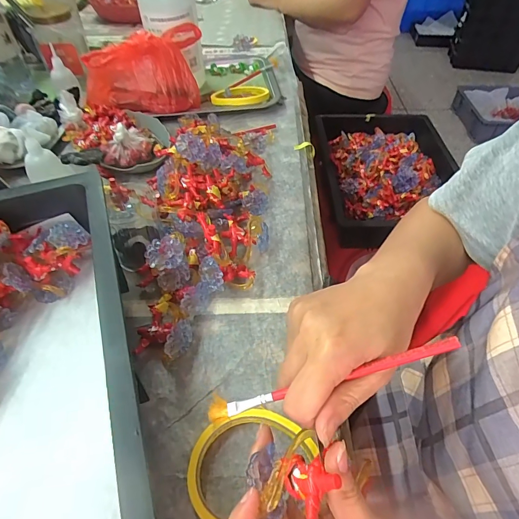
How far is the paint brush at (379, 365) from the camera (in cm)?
21.7
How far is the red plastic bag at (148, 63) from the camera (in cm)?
58.9
